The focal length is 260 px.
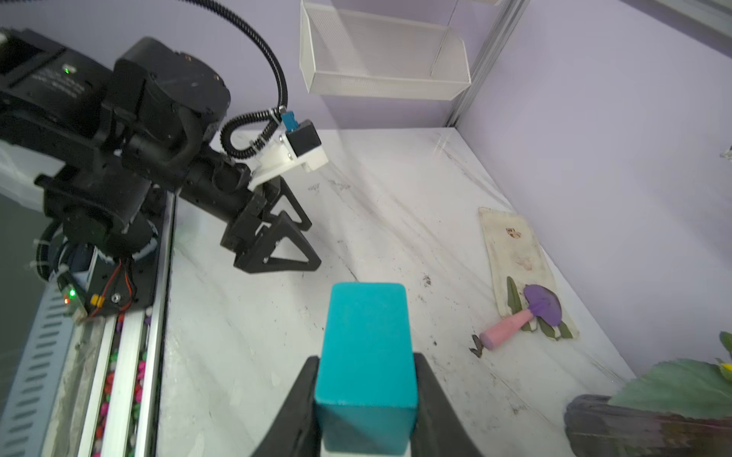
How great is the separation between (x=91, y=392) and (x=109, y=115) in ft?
0.957

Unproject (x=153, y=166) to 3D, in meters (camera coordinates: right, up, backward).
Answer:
(-0.189, 0.046, -0.234)

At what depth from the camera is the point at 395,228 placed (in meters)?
0.513

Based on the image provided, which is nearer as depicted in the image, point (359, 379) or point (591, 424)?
point (359, 379)

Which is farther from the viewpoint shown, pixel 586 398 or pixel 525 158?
pixel 525 158

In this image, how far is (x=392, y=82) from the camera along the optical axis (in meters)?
0.481

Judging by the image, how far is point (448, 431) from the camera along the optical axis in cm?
6.0

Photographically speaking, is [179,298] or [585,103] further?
[585,103]

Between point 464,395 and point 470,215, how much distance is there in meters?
0.337

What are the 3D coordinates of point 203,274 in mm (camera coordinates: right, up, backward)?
(-237, -75, -386)

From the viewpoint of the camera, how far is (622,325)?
47.1 centimetres

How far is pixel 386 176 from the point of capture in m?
0.594

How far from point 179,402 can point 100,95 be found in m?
0.309

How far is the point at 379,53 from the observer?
0.560 metres

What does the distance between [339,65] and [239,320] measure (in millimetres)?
495

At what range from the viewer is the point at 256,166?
28.2 cm

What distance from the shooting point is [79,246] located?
14.49 inches

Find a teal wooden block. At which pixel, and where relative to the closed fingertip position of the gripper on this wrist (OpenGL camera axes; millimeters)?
[366,332], offset (3, 15, 7)
